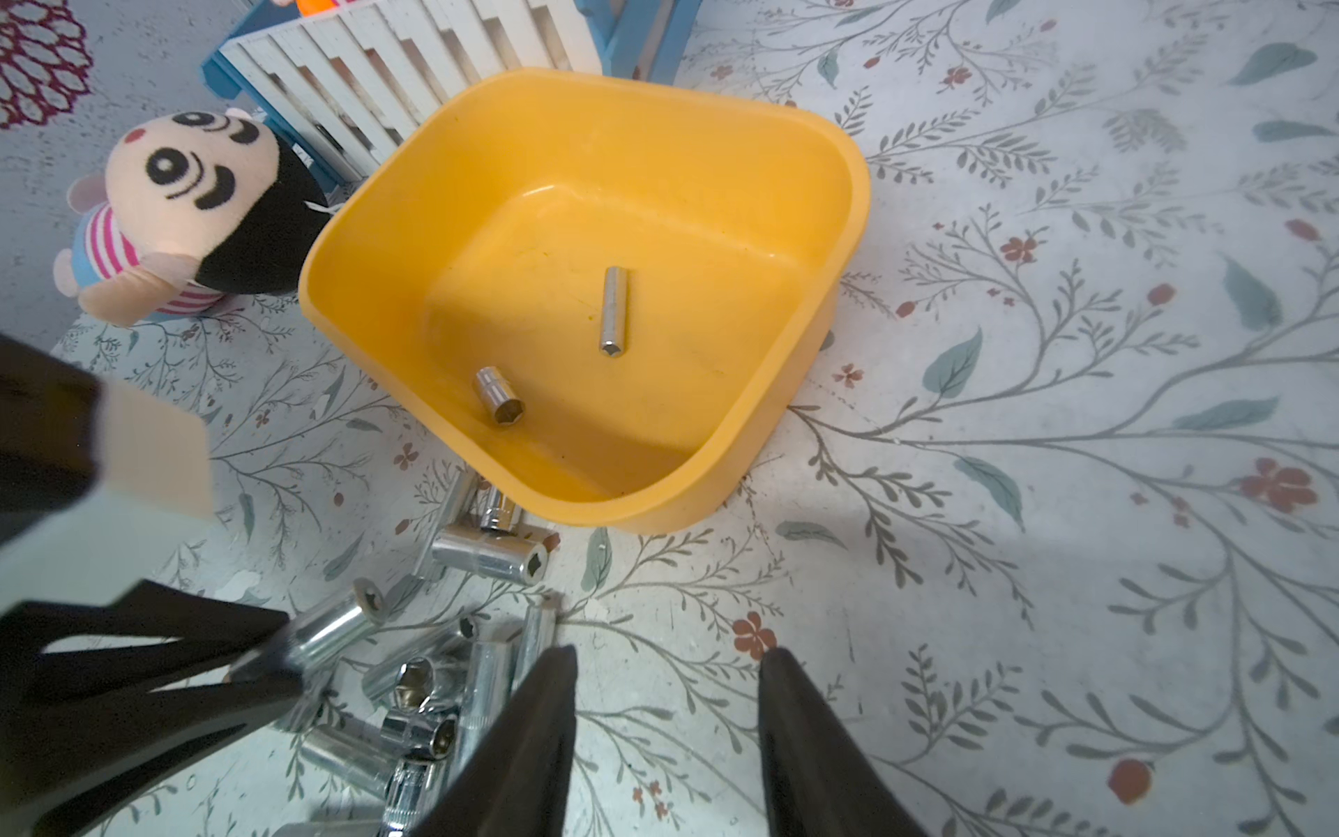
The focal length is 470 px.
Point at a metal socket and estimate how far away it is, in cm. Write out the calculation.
Position in the image: (495, 390)
Endpoints: (480, 370), (515, 422)
Span in the image = sqrt((515 - 480)^2 + (422 - 370)^2) = 63 px
Actual span: about 3.0 cm
Depth = focal length * actual span / span in the image = 470 * 3.0 / 63 = 22.4 cm
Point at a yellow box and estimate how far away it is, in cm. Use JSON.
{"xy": [560, 176], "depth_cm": 29.2}
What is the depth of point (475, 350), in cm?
26.1
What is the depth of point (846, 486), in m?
0.178
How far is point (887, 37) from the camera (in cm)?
27.7
